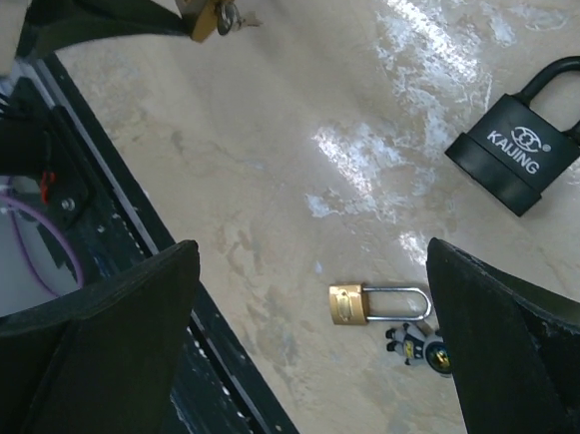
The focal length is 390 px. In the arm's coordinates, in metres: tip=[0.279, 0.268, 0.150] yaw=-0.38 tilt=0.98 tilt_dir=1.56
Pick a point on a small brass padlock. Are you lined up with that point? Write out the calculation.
Small brass padlock: pixel (377, 304)
Going straight down, the gripper lands at: (407, 228)
Error right in the image ~ -0.022 m
Error up in the image ~ -0.056 m
Image right, in the arm's axes = (cos(yaw), sin(yaw)) = (cos(-0.38), sin(-0.38)) = (0.929, -0.371)
Image up, in the arm's axes = (-sin(yaw), cos(yaw)) = (0.371, 0.929)
Move = error right * image right + error up * image up = -0.022 * (0.929, -0.371) + (-0.056) * (0.371, 0.929) = (-0.041, -0.044) m
New position = tip + move = (0.279, 0.268) + (-0.041, -0.044) = (0.238, 0.224) m
Distance to move = sqrt((-0.041)**2 + (-0.044)**2) = 0.060 m
Lined up (within 0.02 m)? 0.060 >= 0.02, so no
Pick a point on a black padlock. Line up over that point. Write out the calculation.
Black padlock: pixel (532, 146)
Going straight down, the gripper lands at: (407, 228)
Error right in the image ~ 0.076 m
Error up in the image ~ 0.049 m
Image right, in the arm's axes = (cos(yaw), sin(yaw)) = (cos(-0.38), sin(-0.38)) = (0.929, -0.371)
Image up, in the arm's axes = (-sin(yaw), cos(yaw)) = (0.371, 0.929)
Move = error right * image right + error up * image up = 0.076 * (0.929, -0.371) + 0.049 * (0.371, 0.929) = (0.089, 0.017) m
New position = tip + move = (0.279, 0.268) + (0.089, 0.017) = (0.368, 0.285) m
Distance to move = sqrt(0.089**2 + 0.017**2) = 0.091 m
Lined up already (within 0.02 m)? 0.091 >= 0.02, so no
